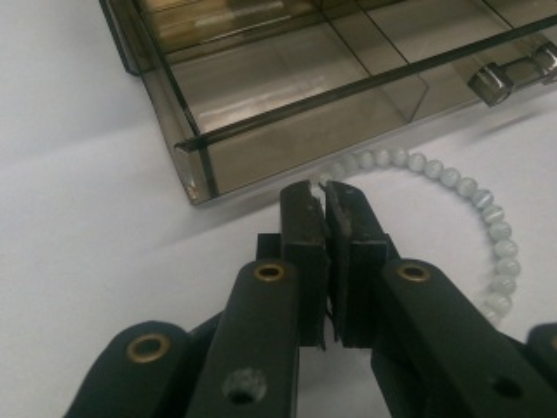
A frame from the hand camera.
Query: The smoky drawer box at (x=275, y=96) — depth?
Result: That's 140 mm.
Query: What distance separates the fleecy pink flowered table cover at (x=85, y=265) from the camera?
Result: I can't spot any fleecy pink flowered table cover.
